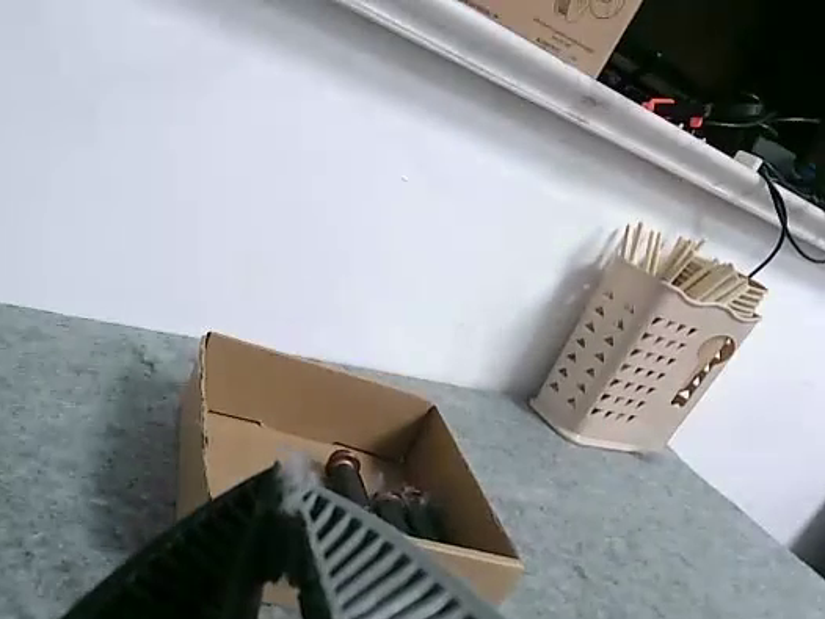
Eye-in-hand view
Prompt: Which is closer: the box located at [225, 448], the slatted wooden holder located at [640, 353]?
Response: The box, I think.

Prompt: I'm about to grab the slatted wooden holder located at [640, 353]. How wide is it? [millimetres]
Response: Close to 138 millimetres.

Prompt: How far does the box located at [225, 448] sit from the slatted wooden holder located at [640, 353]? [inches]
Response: Straight line: 15.2 inches.

